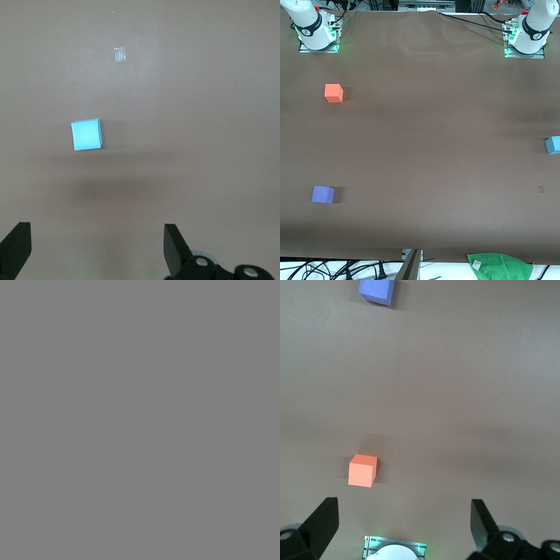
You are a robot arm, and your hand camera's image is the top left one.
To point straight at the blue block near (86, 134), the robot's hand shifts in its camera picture up.
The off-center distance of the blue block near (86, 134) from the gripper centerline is 4.7 centimeters to the left.
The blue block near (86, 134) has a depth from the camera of 49.4 centimeters.
